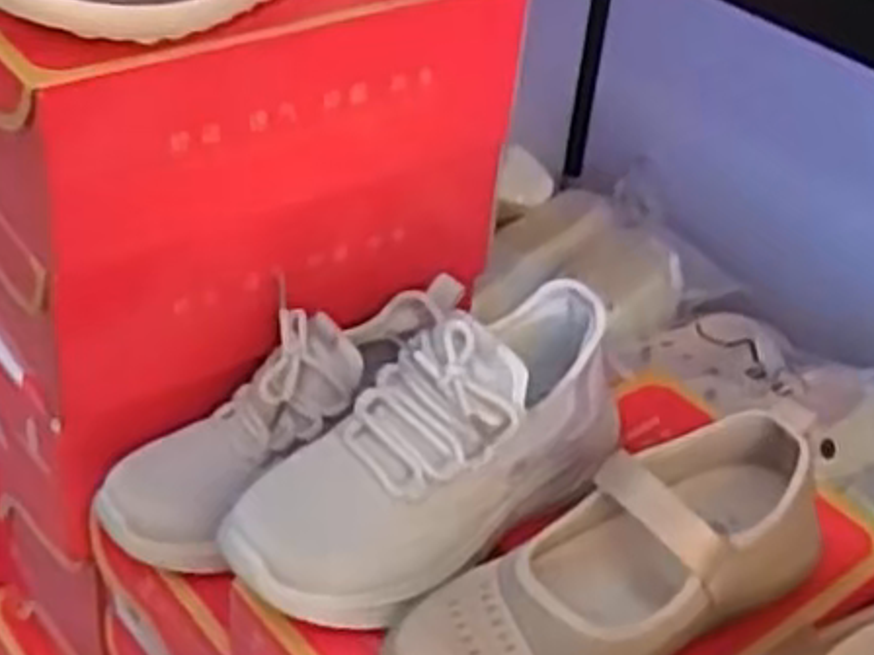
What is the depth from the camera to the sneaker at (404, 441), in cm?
63.7
